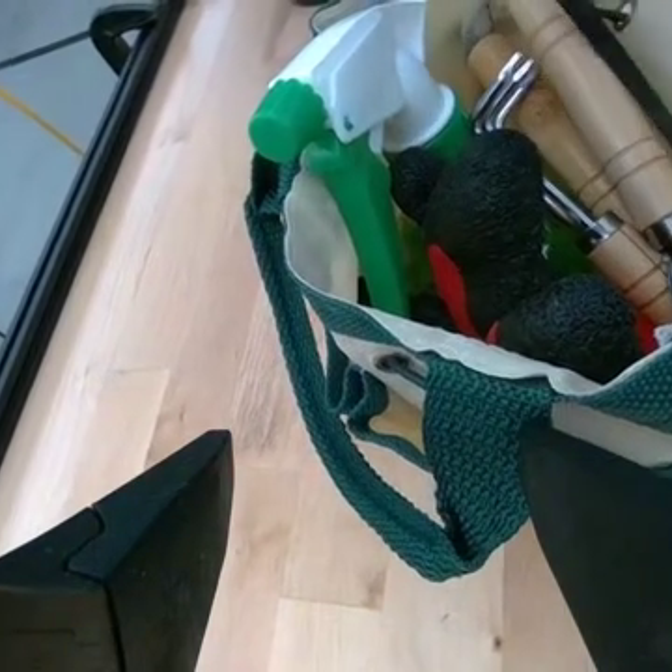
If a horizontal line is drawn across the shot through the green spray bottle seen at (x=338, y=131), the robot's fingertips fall below it.
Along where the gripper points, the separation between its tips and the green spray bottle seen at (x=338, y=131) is 2.5 inches.
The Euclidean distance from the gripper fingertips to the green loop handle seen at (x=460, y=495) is 1.0 inches.
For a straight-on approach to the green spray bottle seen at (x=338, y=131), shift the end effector 0.2 inches to the left and 2.1 inches up.
